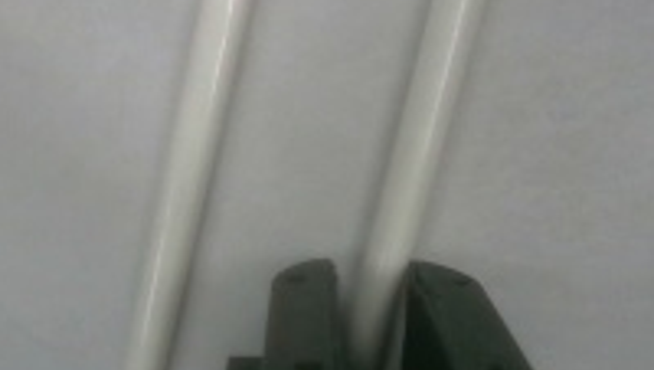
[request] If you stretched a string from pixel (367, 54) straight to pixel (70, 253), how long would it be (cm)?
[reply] ~5.4 centimeters
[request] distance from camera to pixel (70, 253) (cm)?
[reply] Looks like 10.8 centimeters.
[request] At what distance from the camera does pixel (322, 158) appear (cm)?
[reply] The depth is 10.8 centimeters.
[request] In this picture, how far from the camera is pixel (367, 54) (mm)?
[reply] About 108 millimeters.
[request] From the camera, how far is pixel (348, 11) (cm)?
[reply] Depth: 10.8 centimeters.
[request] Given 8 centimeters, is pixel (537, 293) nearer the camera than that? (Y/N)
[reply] N.
